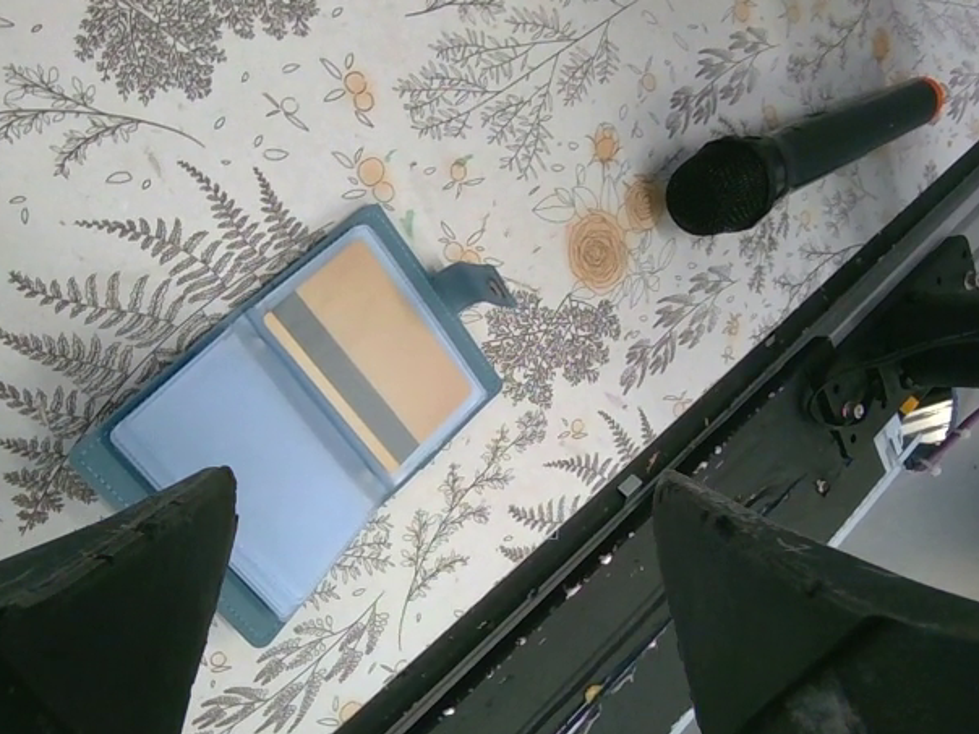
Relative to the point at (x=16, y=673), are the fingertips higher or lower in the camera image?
The fingertips are higher in the camera image.
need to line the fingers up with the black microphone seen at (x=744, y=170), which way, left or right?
My answer: right.
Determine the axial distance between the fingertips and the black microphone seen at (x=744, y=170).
Roughly 224 millimetres.
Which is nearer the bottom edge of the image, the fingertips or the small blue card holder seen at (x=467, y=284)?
The fingertips are closer to the bottom edge than the small blue card holder seen at (x=467, y=284).
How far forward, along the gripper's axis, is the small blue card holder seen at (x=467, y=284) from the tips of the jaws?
The small blue card holder seen at (x=467, y=284) is 151 millimetres ahead.
